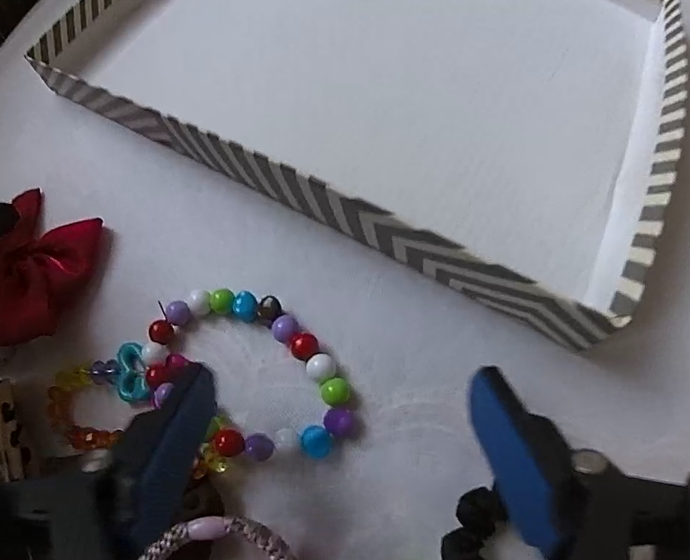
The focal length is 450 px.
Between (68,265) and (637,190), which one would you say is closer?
(637,190)

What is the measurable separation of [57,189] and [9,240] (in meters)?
0.039

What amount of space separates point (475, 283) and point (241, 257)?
3.39 inches

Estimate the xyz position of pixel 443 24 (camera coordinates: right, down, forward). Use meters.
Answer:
(0.052, -0.131, 0.199)

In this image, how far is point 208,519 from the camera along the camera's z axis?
11.6 centimetres

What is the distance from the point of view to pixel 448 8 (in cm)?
20.3

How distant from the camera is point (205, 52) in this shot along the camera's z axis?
21.2 centimetres

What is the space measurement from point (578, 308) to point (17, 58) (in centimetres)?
40.7

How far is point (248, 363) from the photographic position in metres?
0.151

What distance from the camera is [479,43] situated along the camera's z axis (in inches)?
7.53

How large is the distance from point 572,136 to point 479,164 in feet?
0.158

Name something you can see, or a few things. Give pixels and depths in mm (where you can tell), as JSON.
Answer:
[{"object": "woven pink-grey bracelet", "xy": [279, 558]}, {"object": "blue charm", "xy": [134, 376], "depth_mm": 150}, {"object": "striped-rim tray", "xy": [359, 217], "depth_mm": 135}, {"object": "orange bead bracelet", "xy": [83, 434]}, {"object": "multicoloured bead bracelet", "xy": [315, 369]}]

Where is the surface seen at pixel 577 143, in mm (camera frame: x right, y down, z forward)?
(100, -57, 165)

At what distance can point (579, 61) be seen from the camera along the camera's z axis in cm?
18.2

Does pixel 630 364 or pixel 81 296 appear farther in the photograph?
pixel 81 296

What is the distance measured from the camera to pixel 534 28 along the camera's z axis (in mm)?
192

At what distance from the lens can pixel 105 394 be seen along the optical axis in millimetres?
151

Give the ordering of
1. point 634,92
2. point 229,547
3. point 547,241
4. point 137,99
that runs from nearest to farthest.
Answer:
point 229,547 < point 547,241 < point 634,92 < point 137,99
